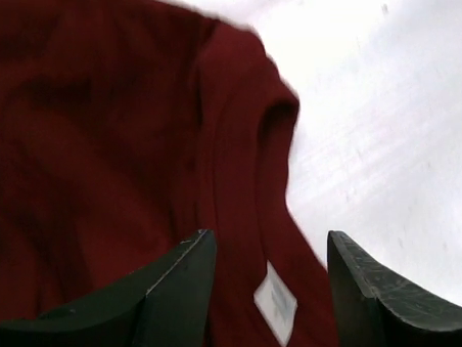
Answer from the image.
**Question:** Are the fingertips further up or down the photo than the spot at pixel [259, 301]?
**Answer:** up

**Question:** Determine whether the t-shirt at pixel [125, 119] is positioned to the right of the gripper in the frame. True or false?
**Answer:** false

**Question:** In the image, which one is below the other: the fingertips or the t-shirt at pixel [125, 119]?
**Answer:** the fingertips

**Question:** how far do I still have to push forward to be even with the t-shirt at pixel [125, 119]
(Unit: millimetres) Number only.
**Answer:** 79

